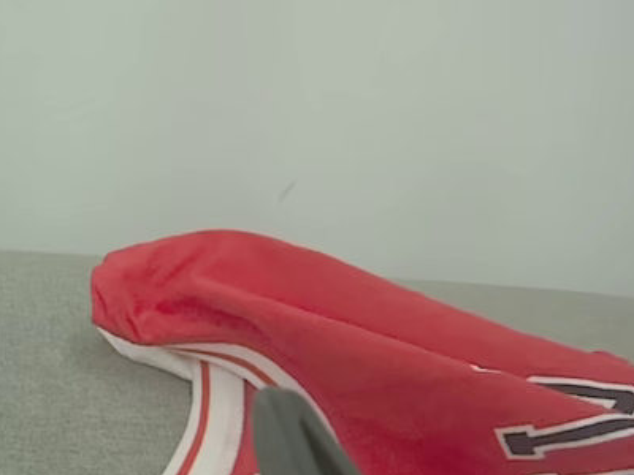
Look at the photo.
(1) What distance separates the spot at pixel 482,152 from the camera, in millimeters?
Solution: Approximately 724 millimeters.
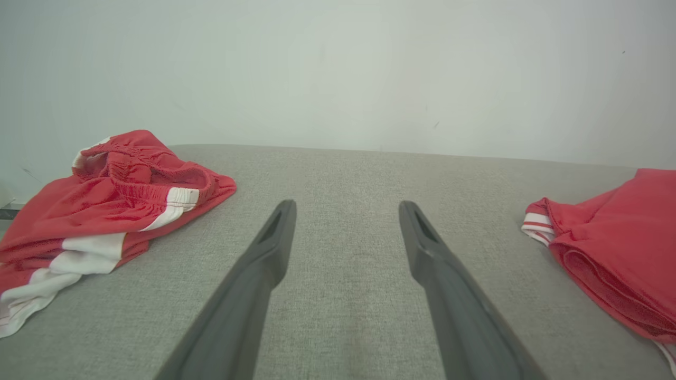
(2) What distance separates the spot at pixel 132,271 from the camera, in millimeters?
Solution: Approximately 203 millimeters.
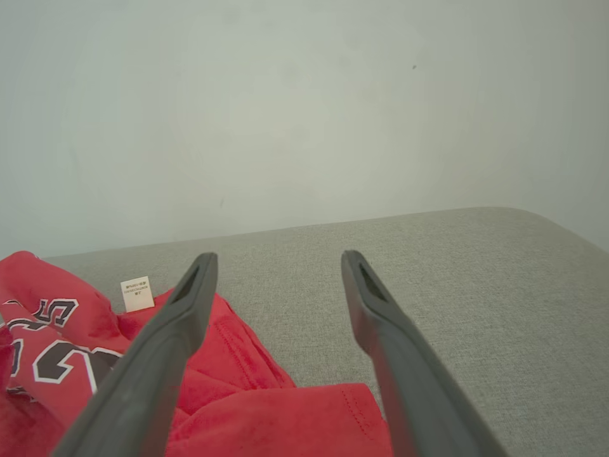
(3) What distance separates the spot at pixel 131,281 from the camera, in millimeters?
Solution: Approximately 298 millimeters.
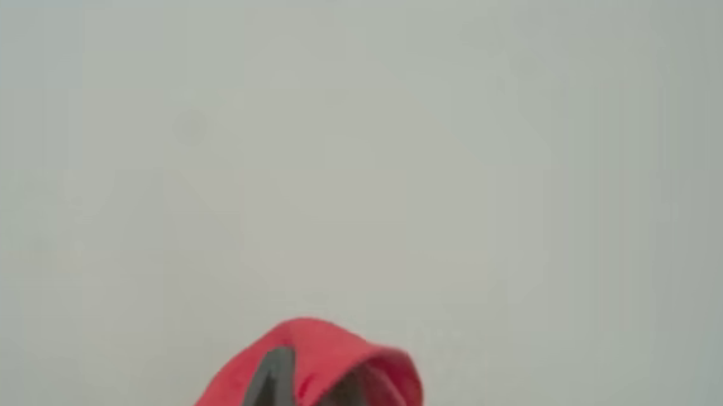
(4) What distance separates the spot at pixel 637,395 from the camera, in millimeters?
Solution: Approximately 426 millimeters.
